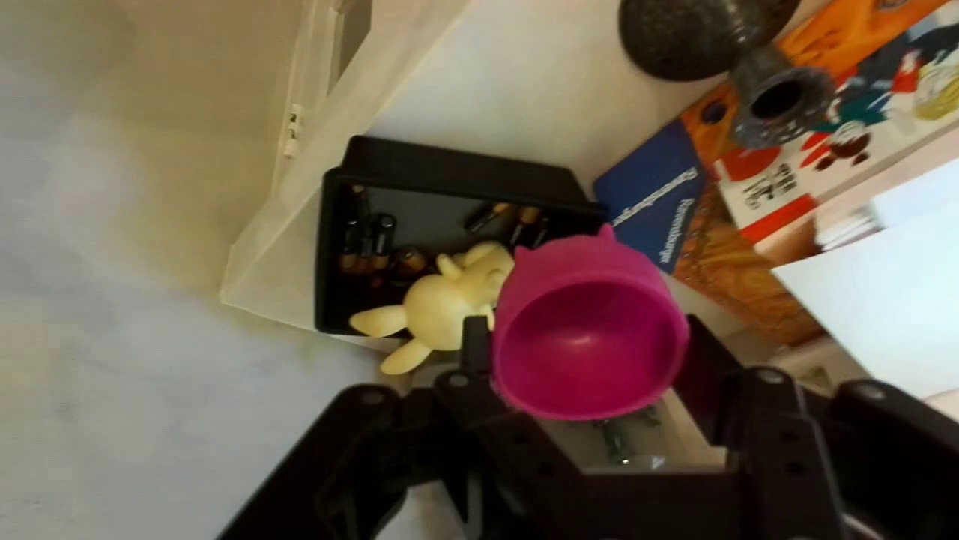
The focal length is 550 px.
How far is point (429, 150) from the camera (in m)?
0.328
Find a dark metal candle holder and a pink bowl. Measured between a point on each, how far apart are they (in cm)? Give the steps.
Dark metal candle holder: at (775, 97), depth ≈ 23.8 cm
Pink bowl: at (587, 352), depth ≈ 18.1 cm
Offset across the image ≈ 13.7 cm
Depth offset = 23.8 - 18.1 = 5.7 cm
Total distance = sqrt(offset across the image^2 + depth offset^2) = sqrt(13.7^2 + 5.7^2) = 14.8 cm
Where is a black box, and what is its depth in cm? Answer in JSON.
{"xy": [464, 172], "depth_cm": 31.7}
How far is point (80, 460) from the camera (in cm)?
34.3
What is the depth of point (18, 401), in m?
0.335
